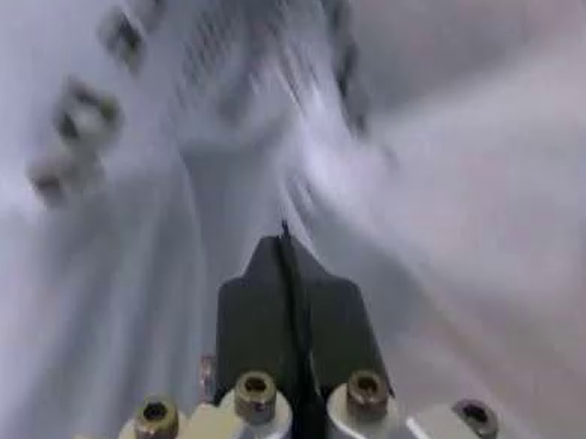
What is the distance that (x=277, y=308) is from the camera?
4.49 inches

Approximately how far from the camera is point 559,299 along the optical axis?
300 millimetres

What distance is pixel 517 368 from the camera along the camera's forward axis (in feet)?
0.94

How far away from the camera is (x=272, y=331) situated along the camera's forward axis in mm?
108

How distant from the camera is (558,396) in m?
0.28

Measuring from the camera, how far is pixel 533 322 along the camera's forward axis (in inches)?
11.62

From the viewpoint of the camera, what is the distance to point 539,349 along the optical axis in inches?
11.55
